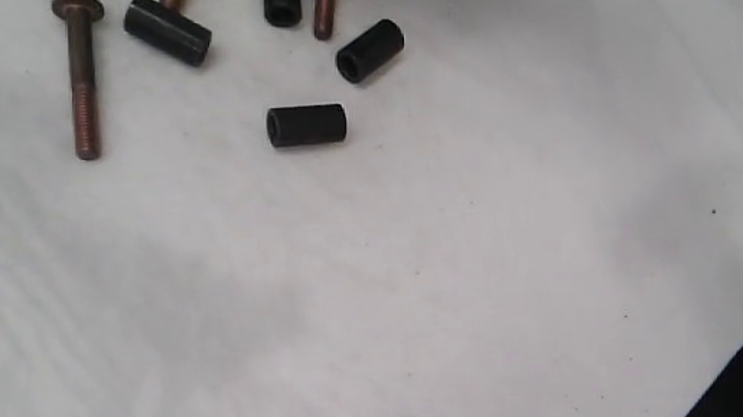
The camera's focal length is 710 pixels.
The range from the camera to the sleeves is 13 inches.
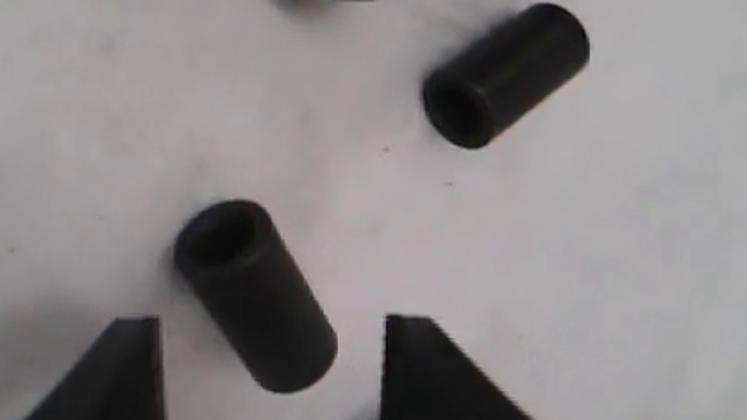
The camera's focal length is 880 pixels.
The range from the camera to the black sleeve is 6 inches.
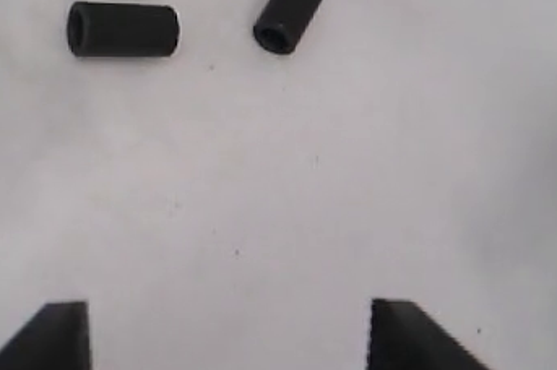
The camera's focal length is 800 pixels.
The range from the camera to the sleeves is 10 inches.
